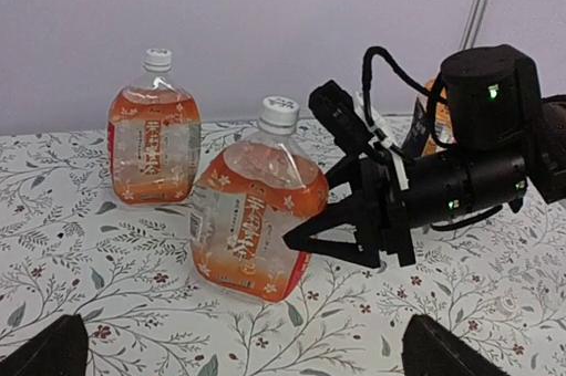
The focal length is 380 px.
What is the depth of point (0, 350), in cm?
26.7
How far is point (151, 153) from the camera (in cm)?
45.4
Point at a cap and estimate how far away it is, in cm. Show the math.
Pixel: (280, 111)
Edge pixels: (261, 111), (297, 119)
Apparent size = √((297 - 261)² + (119 - 111)²) = 37 px
Physical size ≈ 2.8 cm
Depth = focal length × physical size / apparent size = 380 × 2.8 / 37 = 28.8 cm
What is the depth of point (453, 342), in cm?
7.3
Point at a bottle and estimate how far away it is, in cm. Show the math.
Pixel: (263, 187)
Edge pixels: (203, 175), (317, 213)
Apparent size = √((317 - 203)² + (213 - 175)²) = 120 px
Physical size ≈ 10.1 cm
Depth = focal length × physical size / apparent size = 380 × 10.1 / 120 = 32.0 cm
